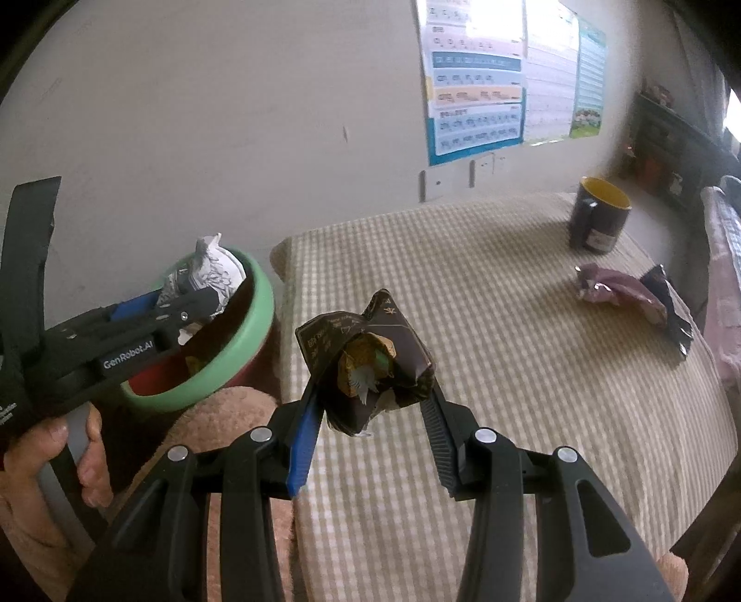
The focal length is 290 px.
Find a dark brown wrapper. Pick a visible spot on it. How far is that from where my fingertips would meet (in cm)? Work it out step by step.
Where the fingertips would meet: at (373, 390), depth ≈ 12.9 cm
Dark brown wrapper: at (325, 335), depth ≈ 10.8 cm
Forward = object depth - fingertip depth = 10.8 - 12.9 = -2.1 cm
Right of the fingertips ≈ -1.9 cm
Down from the fingertips ≈ -2.7 cm
Distance = sqrt(forward^2 + right^2 + down^2) = sqrt((-2.1)^2 + (-1.9)^2 + (-2.7)^2) = 3.9 cm
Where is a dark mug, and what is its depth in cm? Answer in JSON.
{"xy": [600, 212], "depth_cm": 26.0}
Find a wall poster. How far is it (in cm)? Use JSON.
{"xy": [546, 97], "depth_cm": 59.4}
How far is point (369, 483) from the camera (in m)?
0.191
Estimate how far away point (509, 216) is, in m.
0.368
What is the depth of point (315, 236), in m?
0.385
